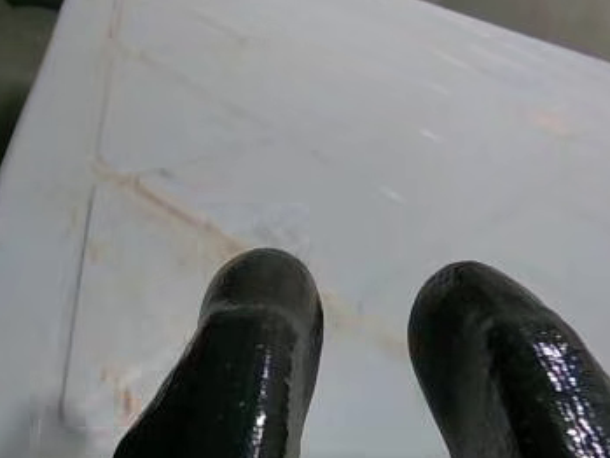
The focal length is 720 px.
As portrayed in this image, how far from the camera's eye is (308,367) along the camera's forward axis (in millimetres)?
85

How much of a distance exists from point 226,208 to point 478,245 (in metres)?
0.129

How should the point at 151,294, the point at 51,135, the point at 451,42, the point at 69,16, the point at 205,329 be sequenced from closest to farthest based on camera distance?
the point at 205,329, the point at 151,294, the point at 51,135, the point at 69,16, the point at 451,42

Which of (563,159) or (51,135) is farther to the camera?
(563,159)

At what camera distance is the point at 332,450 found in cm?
20.2

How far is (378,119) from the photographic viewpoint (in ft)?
1.502

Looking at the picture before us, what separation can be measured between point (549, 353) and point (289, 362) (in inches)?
1.05

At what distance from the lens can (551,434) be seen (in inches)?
2.50

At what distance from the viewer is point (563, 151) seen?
0.542 meters

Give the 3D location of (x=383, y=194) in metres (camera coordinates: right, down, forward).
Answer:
(0.041, -0.017, 0.362)

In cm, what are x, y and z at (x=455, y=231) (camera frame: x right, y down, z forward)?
(7.6, 0.1, 35.3)

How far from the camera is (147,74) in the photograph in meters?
0.393

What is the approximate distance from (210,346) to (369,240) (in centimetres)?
24.5

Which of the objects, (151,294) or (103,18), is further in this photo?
(103,18)

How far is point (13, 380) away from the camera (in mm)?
185

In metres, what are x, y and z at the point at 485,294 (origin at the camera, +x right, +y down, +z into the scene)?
(0.022, 0.008, 0.087)

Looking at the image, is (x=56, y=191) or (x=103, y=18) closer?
(x=56, y=191)

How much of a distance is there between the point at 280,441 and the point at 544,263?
1.031ft

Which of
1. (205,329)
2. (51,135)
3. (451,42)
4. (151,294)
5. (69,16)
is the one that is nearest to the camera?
(205,329)

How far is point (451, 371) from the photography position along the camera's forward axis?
0.088 m

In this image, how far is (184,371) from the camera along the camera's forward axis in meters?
0.072

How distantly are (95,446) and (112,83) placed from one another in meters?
0.236

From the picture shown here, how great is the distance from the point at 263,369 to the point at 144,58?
1.212 feet
